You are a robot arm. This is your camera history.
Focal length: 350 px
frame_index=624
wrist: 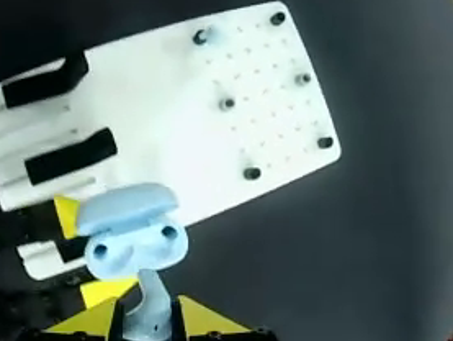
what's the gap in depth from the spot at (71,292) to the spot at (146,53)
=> 4.4 inches.
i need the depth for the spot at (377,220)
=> 13.7 inches.
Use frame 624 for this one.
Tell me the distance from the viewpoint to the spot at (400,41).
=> 14.5 inches.
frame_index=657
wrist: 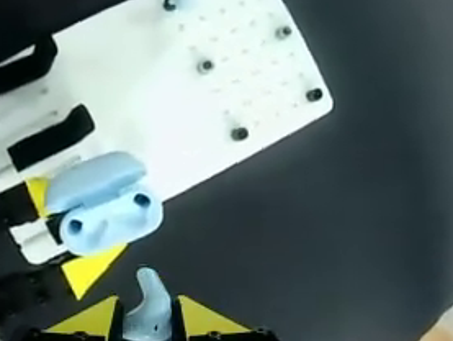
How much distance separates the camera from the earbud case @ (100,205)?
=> 5.9 inches.
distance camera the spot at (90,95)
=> 9.7 inches.
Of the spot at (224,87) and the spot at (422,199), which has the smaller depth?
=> The spot at (224,87).
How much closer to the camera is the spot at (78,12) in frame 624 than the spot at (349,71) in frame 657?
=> 2.6 inches.
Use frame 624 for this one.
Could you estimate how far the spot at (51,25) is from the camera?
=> 9.7 inches.
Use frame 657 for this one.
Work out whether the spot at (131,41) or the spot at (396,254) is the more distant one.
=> The spot at (396,254).
